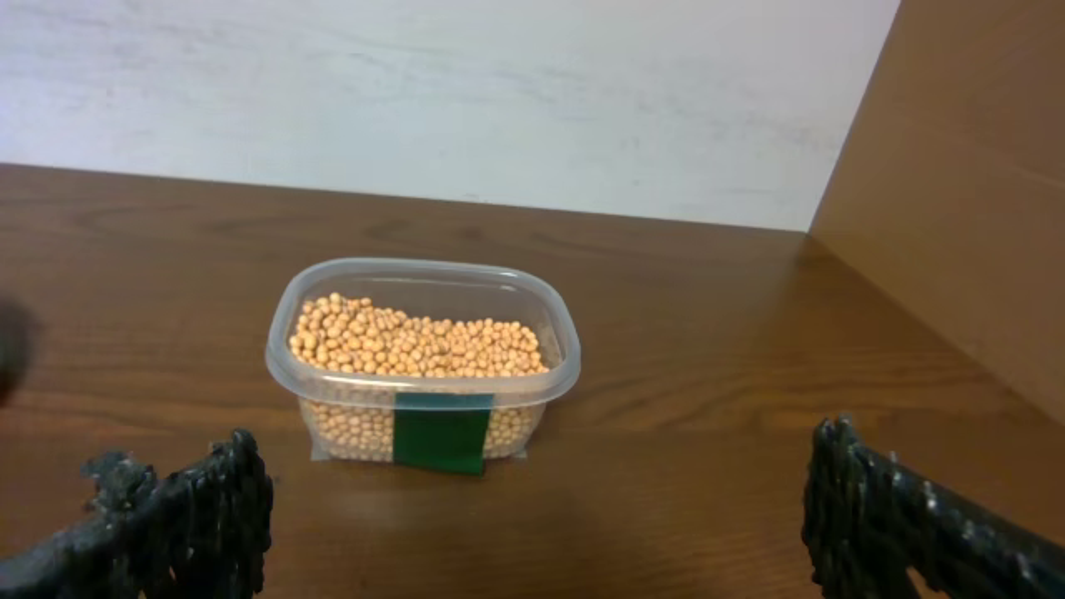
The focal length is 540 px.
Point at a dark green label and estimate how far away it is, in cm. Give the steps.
Pixel: (438, 443)
Opposite edges: (395, 430), (485, 434)
Size in the image = sqrt((485 - 395)^2 + (434 - 430)^2) = 90 px
Real size ≈ 4.5 cm
Distance from the camera = focal length * real size / size in the image = 540 * 4.5 / 90 = 27.0 cm
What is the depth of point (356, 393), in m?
0.25
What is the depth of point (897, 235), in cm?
57.7
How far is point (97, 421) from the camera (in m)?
0.29
